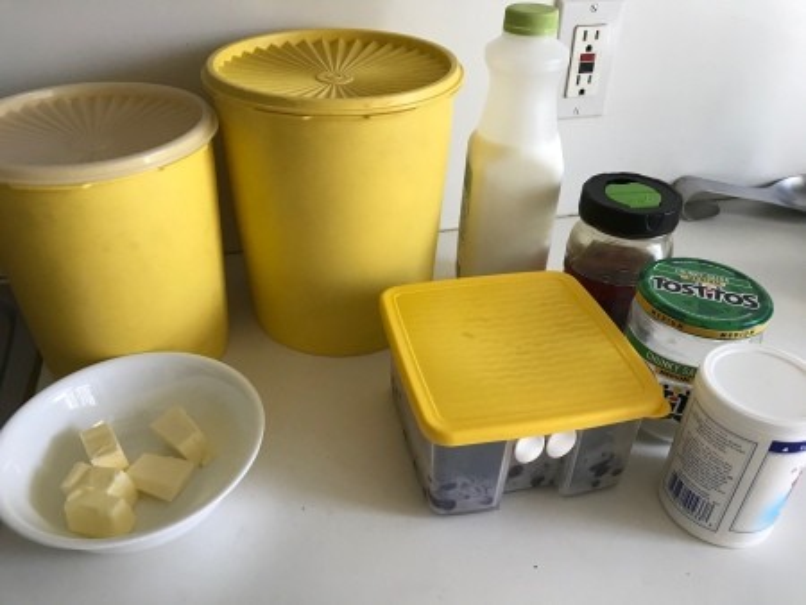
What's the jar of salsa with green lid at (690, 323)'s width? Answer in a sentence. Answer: The real-world width of the jar of salsa with green lid at (690, 323) is close to 8.6 cm.
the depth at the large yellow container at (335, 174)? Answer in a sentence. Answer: The picture puts the large yellow container at (335, 174) at a depth of 74.6 cm.
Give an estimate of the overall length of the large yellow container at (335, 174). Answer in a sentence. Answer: The length of the large yellow container at (335, 174) is about 22.5 cm.
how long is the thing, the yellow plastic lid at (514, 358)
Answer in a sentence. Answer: End to end, the yellow plastic lid at (514, 358) spans about 17.6 cm.
